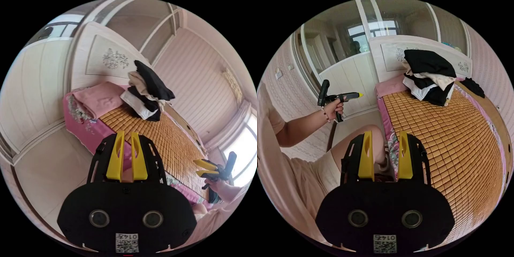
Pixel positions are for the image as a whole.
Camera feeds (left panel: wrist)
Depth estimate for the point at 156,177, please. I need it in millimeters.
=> ~59 millimeters
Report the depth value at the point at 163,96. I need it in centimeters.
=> ~32.9 centimeters
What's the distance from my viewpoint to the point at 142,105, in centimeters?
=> ~42.0 centimeters
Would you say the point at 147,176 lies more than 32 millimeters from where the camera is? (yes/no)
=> yes
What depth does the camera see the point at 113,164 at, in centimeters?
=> ~7.1 centimeters
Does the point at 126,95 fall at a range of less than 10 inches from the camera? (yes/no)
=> no
